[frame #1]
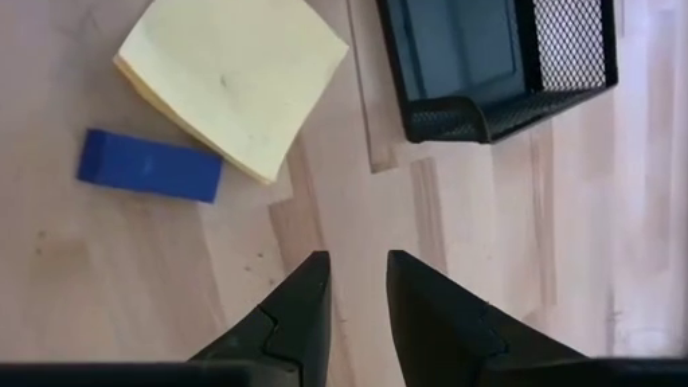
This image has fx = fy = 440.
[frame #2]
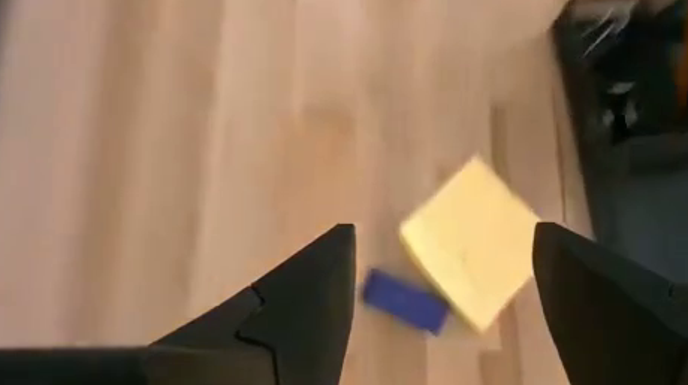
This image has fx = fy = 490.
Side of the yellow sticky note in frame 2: right.
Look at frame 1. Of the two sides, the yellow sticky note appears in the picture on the left.
